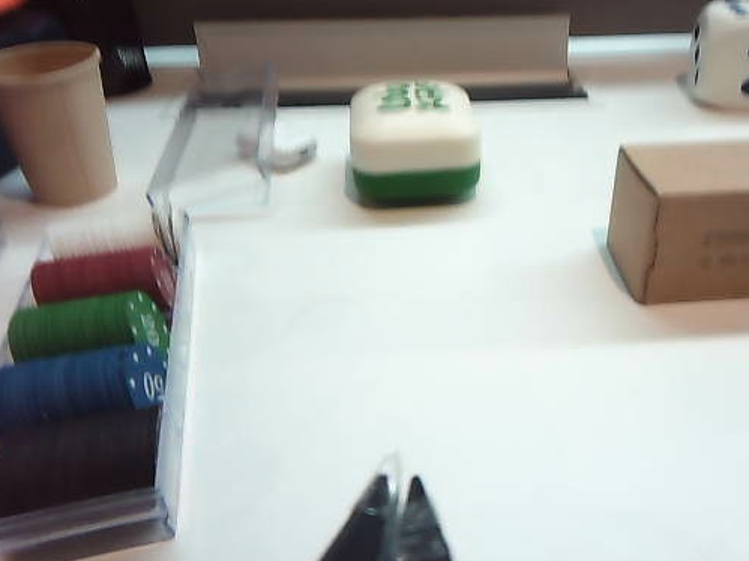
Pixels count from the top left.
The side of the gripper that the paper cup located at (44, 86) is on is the left.
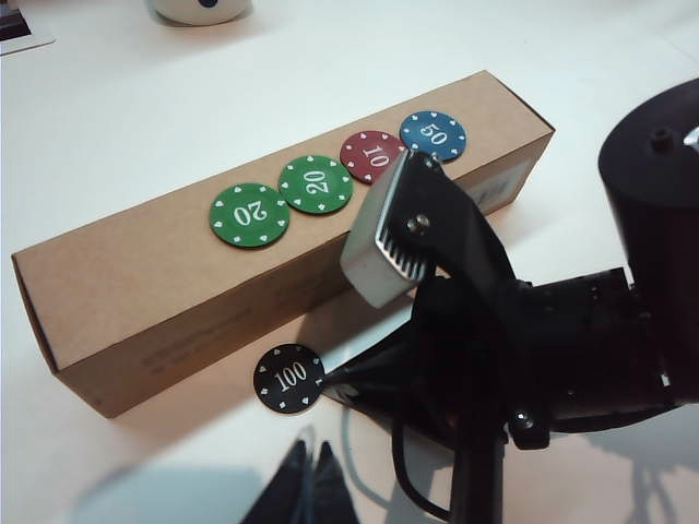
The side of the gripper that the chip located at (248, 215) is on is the left.
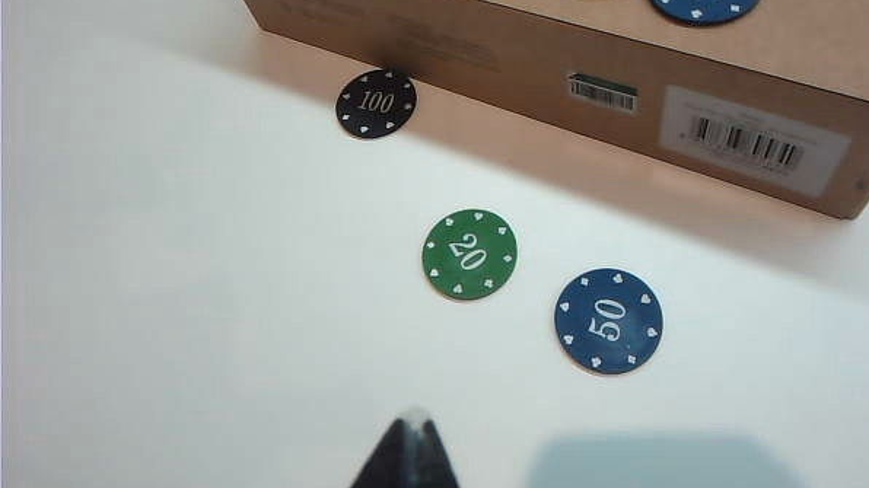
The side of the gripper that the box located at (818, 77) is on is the right.
